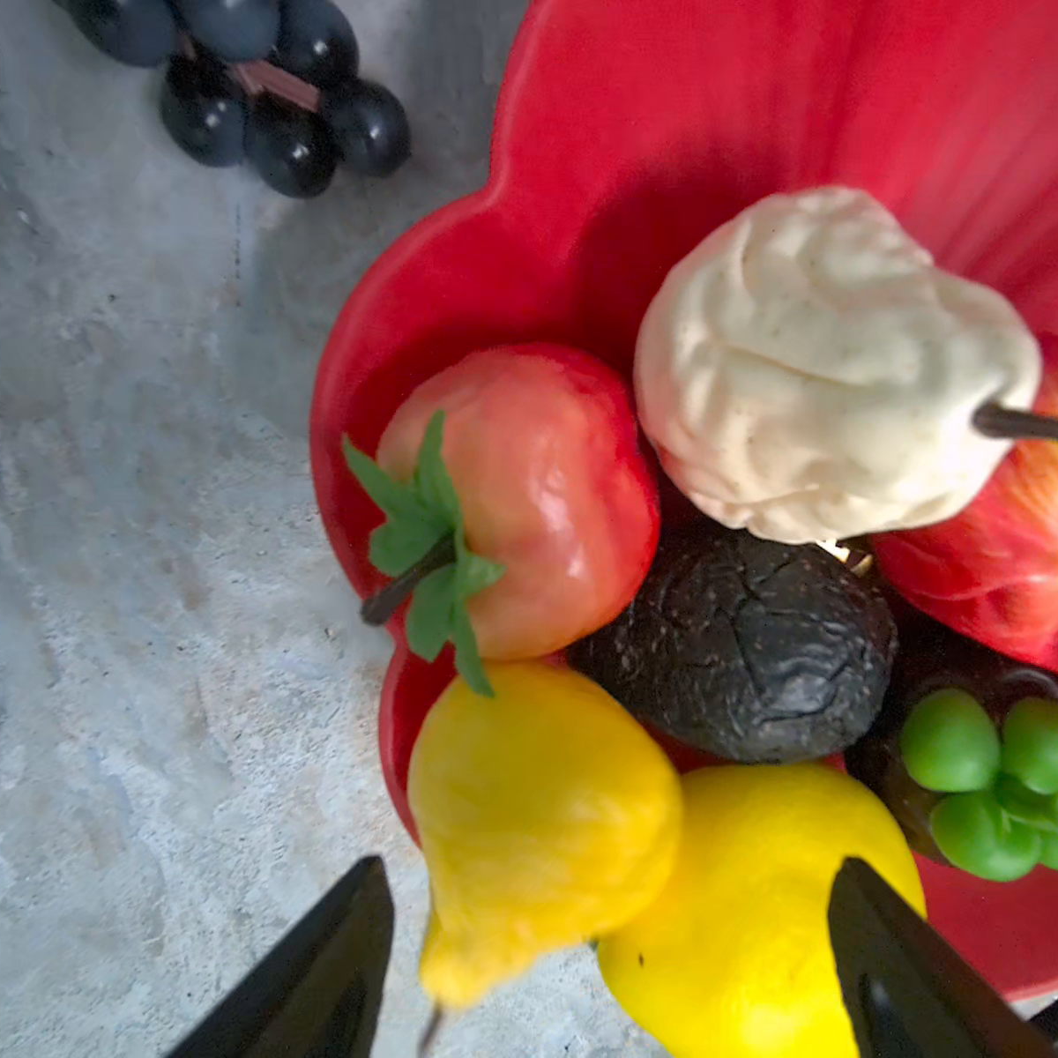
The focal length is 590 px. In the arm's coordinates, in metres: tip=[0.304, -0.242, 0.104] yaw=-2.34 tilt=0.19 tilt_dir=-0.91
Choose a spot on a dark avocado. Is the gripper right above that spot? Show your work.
Dark avocado: at (748, 648)
Where the gripper would land: (609, 808)
Gap right in the image ≈ 0.031 m
Gap up in the image ≈ 0.017 m
Image right, in the arm's axes = (cos(yaw), sin(yaw)) = (cos(-2.34), sin(-2.34)) = (-0.696, -0.718)
Image up, in the arm's axes = (-sin(yaw), cos(yaw)) = (0.718, -0.696)
Move = gap right * image right + gap up * image up = 0.031 * (-0.696, -0.718) + 0.017 * (0.718, -0.696) = (-0.009, -0.034) m
Goal = tip + move = (0.304, -0.242) + (-0.009, -0.034) = (0.295, -0.276) m
Distance to move = sqrt((-0.009)^2 + (-0.034)^2) = 0.035 m
Lined up (within 0.02 m)? 0.035 >= 0.02, so no
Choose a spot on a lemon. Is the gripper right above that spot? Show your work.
Lemon: at (542, 780)
Where the gripper would land: (609, 808)
Gap right in the image ≈ -0.013 m
Gap up in the image ≈ 0.006 m
Image right, in the arm's axes = (cos(yaw), sin(yaw)) = (cos(-2.34), sin(-2.34)) = (-0.696, -0.718)
Image up, in the arm's axes = (-sin(yaw), cos(yaw)) = (0.718, -0.696)
Move = gap right * image right + gap up * image up = -0.013 * (-0.696, -0.718) + 0.006 * (0.718, -0.696) = (0.013, 0.005) m
Goal = tip + move = (0.304, -0.242) + (0.013, 0.005) = (0.317, -0.237) m
Distance to move = sqrt(0.013^2 + 0.005^2) = 0.014 m
Lined up (within 0.02 m)? 0.014 < 0.02, so yes
